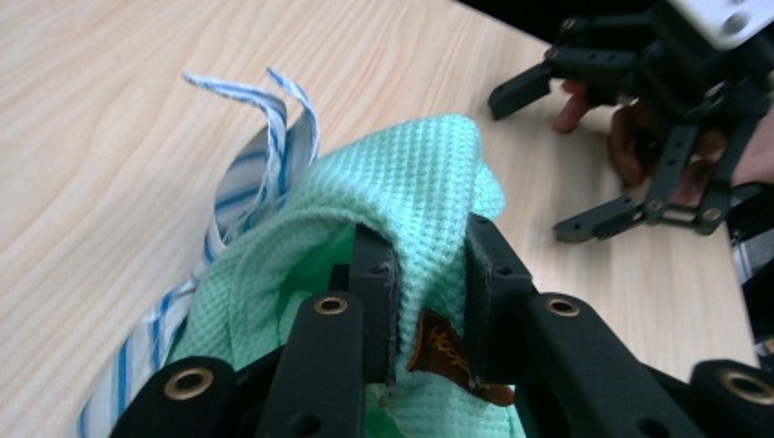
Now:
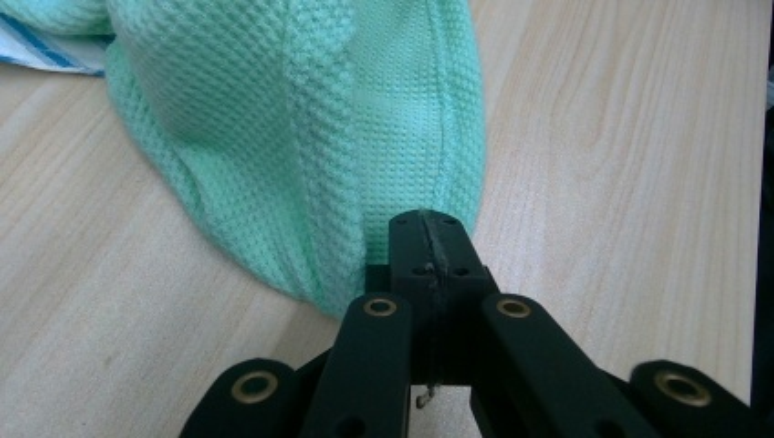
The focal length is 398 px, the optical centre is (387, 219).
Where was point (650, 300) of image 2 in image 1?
out of view
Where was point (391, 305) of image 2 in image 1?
on the gripper
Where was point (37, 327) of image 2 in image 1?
out of view
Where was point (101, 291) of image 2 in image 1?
out of view
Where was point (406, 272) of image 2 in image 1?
on the gripper
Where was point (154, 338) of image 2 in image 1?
out of view
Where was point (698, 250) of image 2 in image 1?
out of view
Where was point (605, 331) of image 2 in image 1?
out of view
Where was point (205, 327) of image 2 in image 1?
out of view
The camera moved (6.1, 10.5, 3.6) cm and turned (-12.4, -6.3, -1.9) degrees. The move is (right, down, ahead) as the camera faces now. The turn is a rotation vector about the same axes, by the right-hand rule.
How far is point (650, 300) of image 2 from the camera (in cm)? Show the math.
In image 1: out of view, so can't triangulate
Estimated depth ≈ 12.7 cm
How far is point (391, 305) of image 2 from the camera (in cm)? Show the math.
In image 1: it moves with the camera, so can't triangulate
Estimated depth ≈ 7.1 cm
